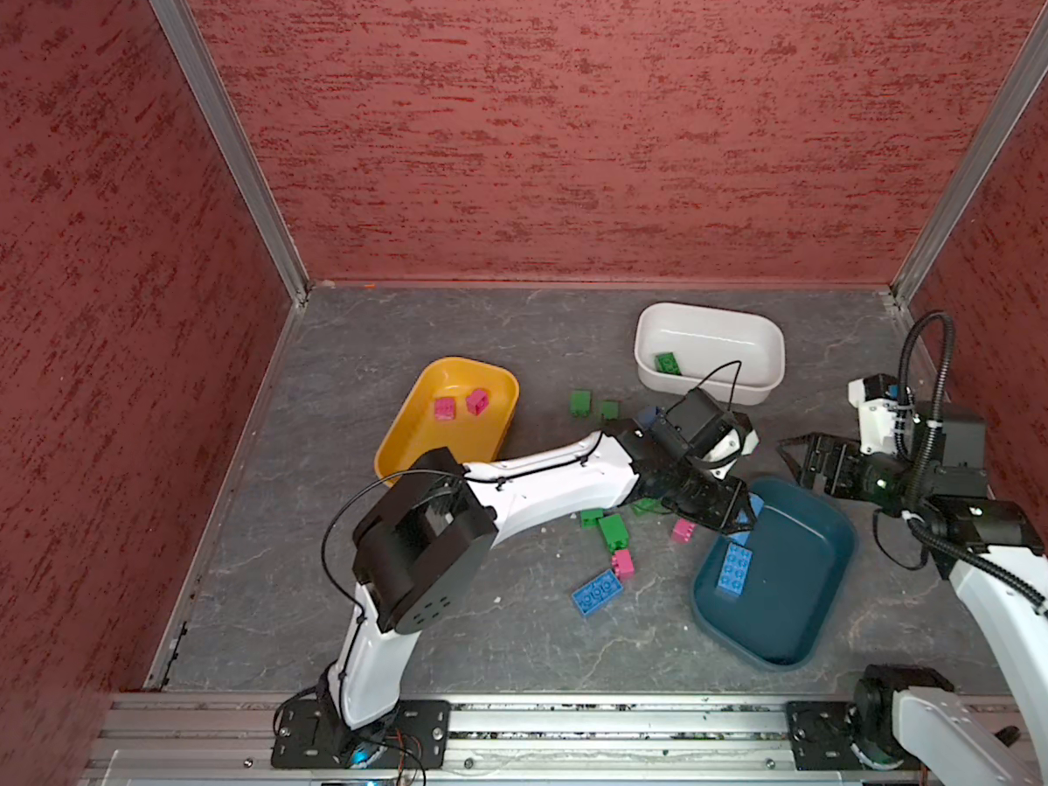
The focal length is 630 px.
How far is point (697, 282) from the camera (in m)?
1.288
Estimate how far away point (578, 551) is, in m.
0.904
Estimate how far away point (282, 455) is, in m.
0.999
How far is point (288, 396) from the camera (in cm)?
107.8
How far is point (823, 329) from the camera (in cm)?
119.0
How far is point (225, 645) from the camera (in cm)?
81.8
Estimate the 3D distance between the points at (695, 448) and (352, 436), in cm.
59.7
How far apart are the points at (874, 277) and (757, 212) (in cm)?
32.5
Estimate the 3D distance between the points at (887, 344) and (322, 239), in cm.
107.8
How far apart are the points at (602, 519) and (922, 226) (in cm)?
81.7
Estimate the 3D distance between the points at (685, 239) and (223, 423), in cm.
86.1
